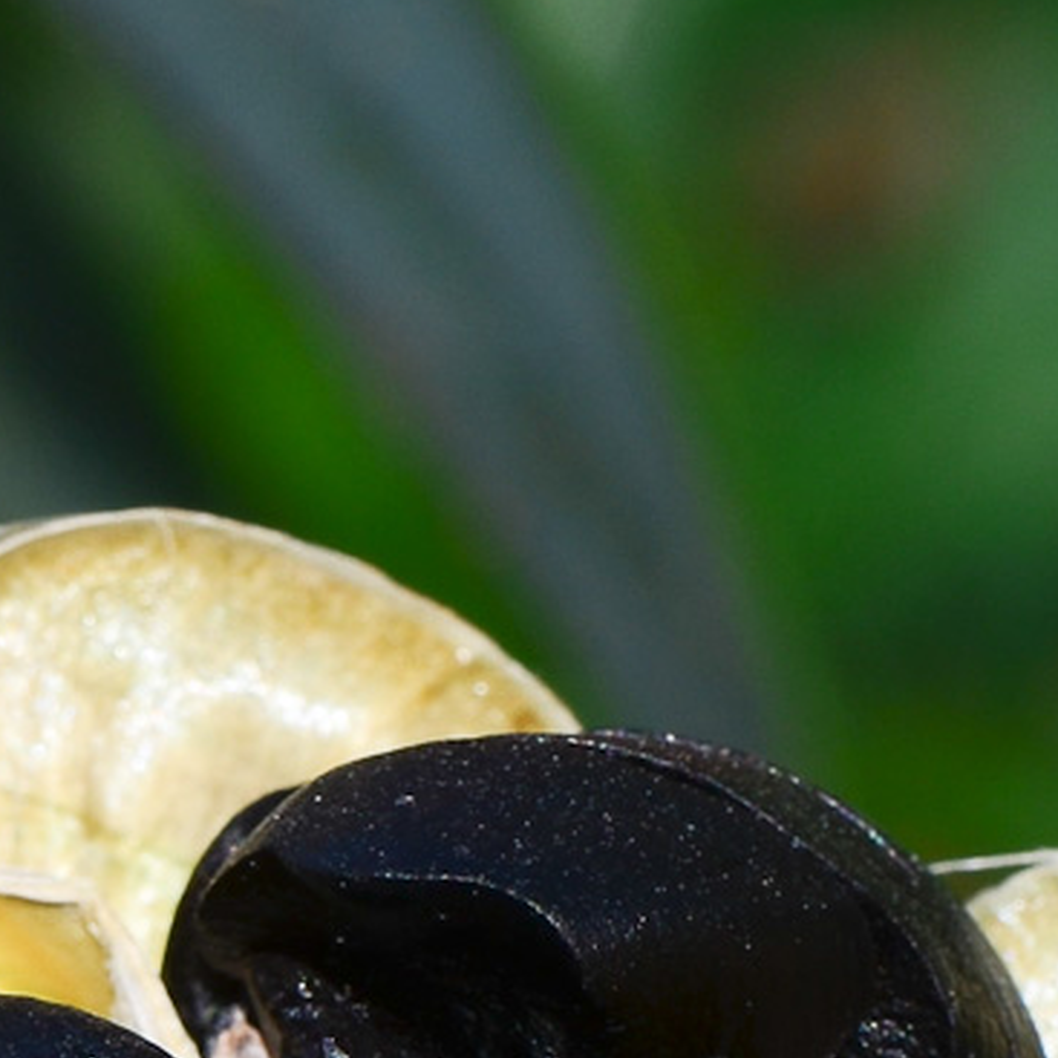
Report the point-to-point distance between the surface at [529, 1050] and the black seed near [549, 935]. A rough figure will do. About 4 mm, straight-line.
depth of the black seed near [549, 935]
A rough figure will do. The camera is 120 mm from the black seed near [549, 935].
the depth at the surface at [840, 984]? A rough figure will do. About 125 mm.
